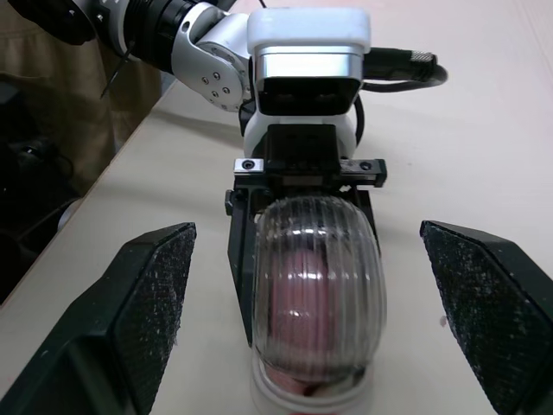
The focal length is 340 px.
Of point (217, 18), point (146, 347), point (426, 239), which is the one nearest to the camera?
point (146, 347)

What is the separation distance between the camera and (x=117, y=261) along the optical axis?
0.236ft

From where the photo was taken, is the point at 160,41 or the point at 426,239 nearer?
the point at 426,239

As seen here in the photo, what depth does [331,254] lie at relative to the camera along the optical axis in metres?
0.11

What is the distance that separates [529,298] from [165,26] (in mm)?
268

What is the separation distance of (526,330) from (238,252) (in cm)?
11.8

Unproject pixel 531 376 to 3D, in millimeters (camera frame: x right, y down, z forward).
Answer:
(45, 30, 60)

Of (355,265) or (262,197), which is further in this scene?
(262,197)

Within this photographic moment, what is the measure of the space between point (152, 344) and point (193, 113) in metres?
0.28

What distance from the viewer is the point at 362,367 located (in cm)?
12.7

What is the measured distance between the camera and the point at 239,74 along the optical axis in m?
0.23

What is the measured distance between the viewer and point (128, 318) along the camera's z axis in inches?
2.41

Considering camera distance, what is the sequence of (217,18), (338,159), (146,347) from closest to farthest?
(146,347), (338,159), (217,18)

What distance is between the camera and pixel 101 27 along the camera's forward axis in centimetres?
26.0

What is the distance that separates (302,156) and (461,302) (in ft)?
0.31

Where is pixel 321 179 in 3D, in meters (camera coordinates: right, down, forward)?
(0.020, -0.013, 0.157)

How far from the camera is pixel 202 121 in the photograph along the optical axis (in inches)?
12.22

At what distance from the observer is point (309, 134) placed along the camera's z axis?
0.521 feet

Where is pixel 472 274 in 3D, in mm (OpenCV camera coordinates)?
(44, 15, 77)

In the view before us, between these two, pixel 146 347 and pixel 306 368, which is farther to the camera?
pixel 306 368

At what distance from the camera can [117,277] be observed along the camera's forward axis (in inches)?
2.63

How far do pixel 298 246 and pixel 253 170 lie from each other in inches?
2.06
